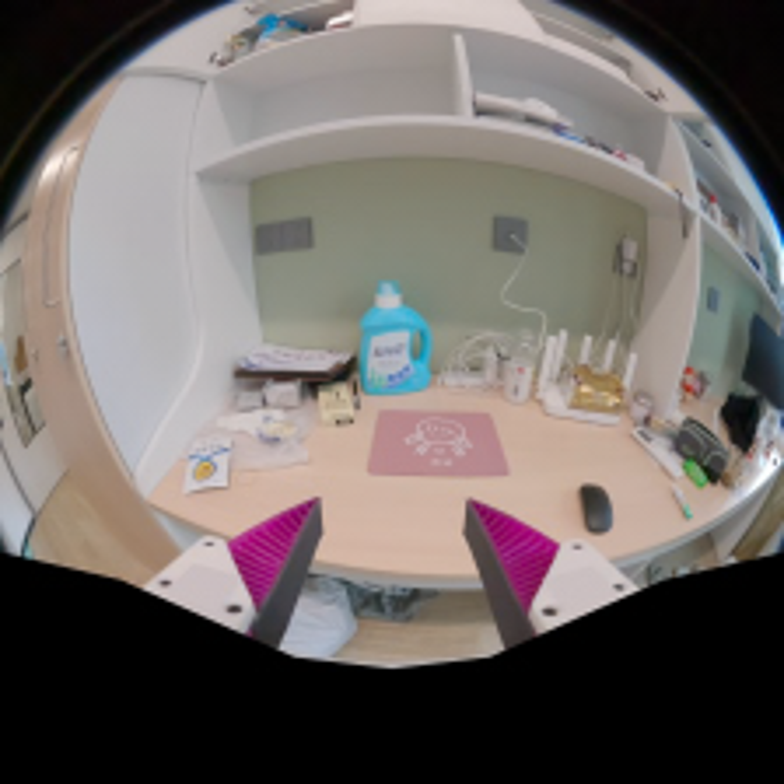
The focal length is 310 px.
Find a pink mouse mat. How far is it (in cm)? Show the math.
Pixel: (439, 442)
Opposite edges: (372, 442), (498, 442)
Span in the image = 498 − 372 = 126 px
Physical span ≈ 25.9 cm
Distance = focal length × physical span / span in the image = 310 × 25.9 / 126 = 63.7 cm
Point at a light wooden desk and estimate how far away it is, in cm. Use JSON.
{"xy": [404, 519], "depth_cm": 44.5}
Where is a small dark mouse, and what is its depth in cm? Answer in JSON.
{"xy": [596, 509], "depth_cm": 39.6}
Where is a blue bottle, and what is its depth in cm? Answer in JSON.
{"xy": [397, 341], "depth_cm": 71.1}
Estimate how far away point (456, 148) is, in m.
0.493
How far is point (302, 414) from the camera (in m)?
0.674
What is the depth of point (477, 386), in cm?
79.7
